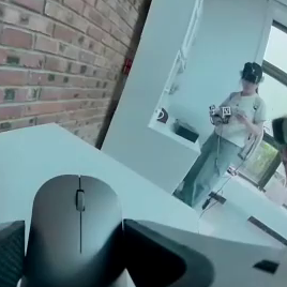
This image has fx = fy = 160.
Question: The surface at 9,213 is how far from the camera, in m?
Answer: 0.192 metres or so.

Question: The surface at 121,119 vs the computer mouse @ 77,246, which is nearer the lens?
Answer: The computer mouse @ 77,246, I think.

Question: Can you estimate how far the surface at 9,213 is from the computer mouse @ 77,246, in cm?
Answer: It's about 23.0 centimetres.

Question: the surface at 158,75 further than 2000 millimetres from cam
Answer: No.

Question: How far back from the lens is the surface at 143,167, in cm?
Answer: 115.5 centimetres or so.

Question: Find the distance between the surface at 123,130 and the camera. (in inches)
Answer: It's 43.7 inches away.

